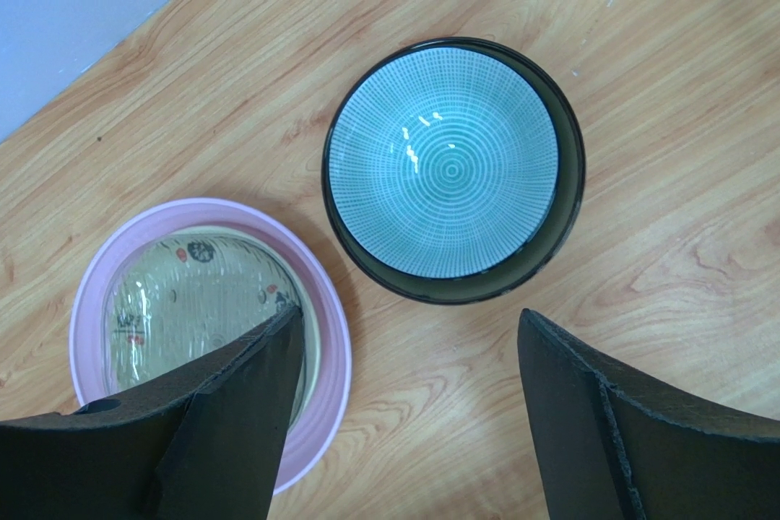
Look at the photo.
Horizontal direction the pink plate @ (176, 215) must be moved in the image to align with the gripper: right.
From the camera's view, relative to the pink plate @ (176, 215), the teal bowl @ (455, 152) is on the right.
